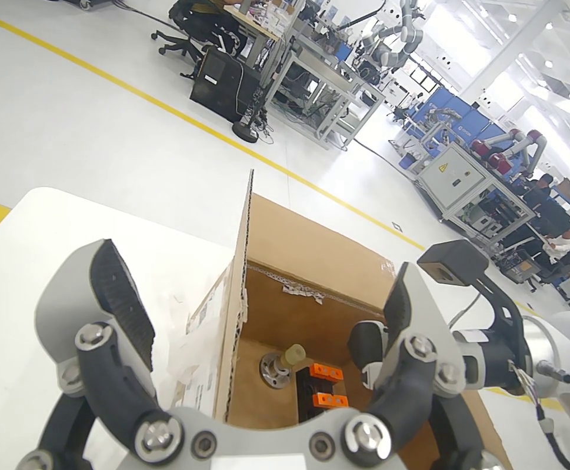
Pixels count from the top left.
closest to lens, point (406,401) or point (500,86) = point (406,401)
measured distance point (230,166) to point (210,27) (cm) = 155
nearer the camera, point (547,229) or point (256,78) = point (256,78)
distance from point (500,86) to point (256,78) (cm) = 662
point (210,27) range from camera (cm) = 262
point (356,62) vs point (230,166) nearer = point (230,166)
